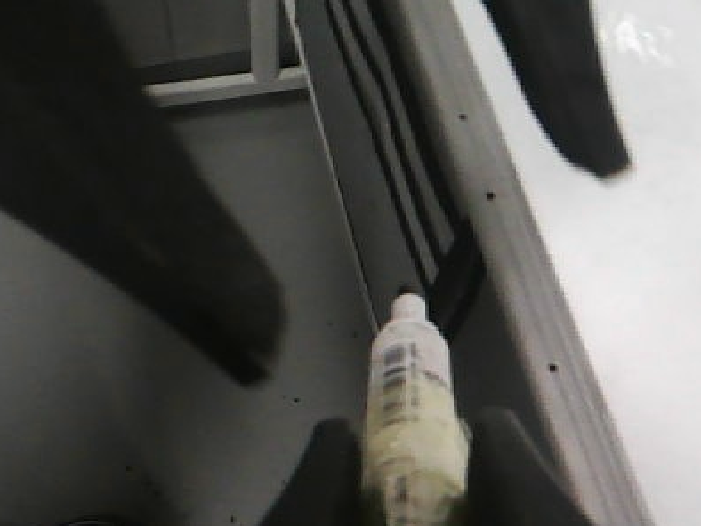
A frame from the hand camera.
1. For pixel <314, 390> and pixel <484, 516>, how much farther from the camera is the first, in inches? Tell me briefly.
Subtracting the depth of pixel <484, 516> from that of pixel <314, 390> gives 41.5 inches.
2. Which one is more distant from the lens: pixel <443, 2> or pixel <315, 416>? Tell me briefly.
In this photo, of pixel <443, 2> and pixel <315, 416>, the more distant one is pixel <315, 416>.
3. Compute the depth of pixel <618, 89> in camera coordinates. Measure in inches. Tell me briefly.
Relative to the camera, pixel <618, 89> sits at a depth of 10.7 inches.
4. Answer this for the image: pixel <534, 286> closer to the camera than pixel <358, 324>?
Yes.
5. What is the direct line distance between pixel <443, 2> and pixel <484, 516>, in inches? Tell me briefly.
Pixel <443, 2> and pixel <484, 516> are 10.3 inches apart.
6. How much distance lies between pixel <618, 89> and pixel <315, 416>, point to point, in inches? Tell me briefly.
A string stretched from pixel <618, 89> to pixel <315, 416> would measure 35.6 inches.
7. In three-dimensional space, how far apart are pixel <314, 390> and pixel <358, 324>, in inches? Tell me briefly.
The distance of pixel <314, 390> from pixel <358, 324> is about 4.2 inches.
